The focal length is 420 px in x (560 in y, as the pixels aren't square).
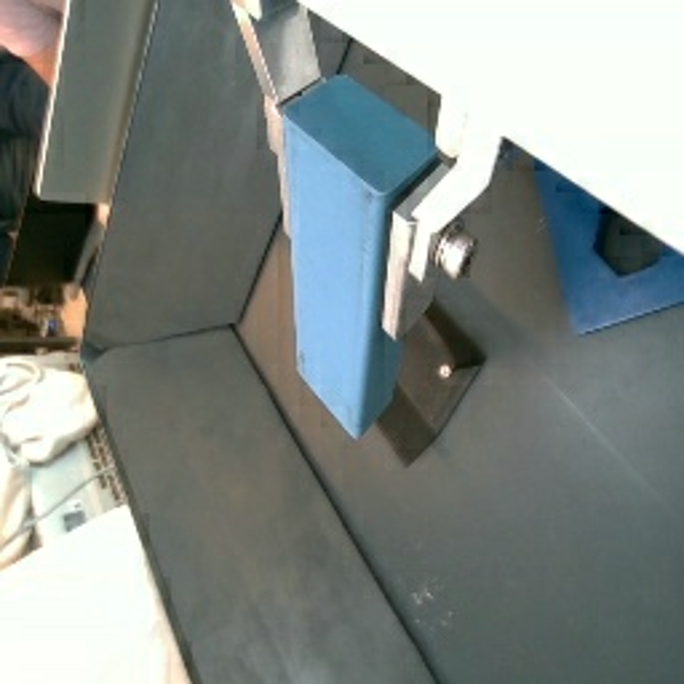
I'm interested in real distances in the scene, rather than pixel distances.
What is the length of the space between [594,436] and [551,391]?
0.041 m

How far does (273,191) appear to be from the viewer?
21.45 inches

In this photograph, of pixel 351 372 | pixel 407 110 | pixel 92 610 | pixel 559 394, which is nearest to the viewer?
pixel 351 372

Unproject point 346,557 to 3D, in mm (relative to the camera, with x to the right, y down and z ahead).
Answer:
(14, 187, 481)

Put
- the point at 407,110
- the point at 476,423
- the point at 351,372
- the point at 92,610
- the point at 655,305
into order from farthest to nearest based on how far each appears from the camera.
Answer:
the point at 92,610, the point at 407,110, the point at 476,423, the point at 655,305, the point at 351,372

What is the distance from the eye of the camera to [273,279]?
0.573 metres

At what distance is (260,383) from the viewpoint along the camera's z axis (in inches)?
23.06

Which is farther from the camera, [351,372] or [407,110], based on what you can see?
[407,110]

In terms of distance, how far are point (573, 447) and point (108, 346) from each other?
621mm

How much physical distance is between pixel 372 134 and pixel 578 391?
0.309 m

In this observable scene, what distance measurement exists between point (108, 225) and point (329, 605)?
0.468 metres

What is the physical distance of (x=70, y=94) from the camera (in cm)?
49.9

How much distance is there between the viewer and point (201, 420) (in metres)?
0.568

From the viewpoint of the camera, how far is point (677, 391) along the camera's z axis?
12.03 inches

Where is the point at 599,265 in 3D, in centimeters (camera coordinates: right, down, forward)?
(18.8, -4.0, 29.2)

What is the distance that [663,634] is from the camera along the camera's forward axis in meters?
0.314

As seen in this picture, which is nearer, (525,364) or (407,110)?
(525,364)

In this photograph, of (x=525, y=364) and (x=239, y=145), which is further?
(x=239, y=145)

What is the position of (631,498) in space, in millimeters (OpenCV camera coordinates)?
(234, 92, 324)

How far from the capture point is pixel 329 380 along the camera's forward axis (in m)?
0.174

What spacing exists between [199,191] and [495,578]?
48.3 centimetres

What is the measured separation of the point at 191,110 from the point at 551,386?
46.3 cm

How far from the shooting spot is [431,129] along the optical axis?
42.5 cm
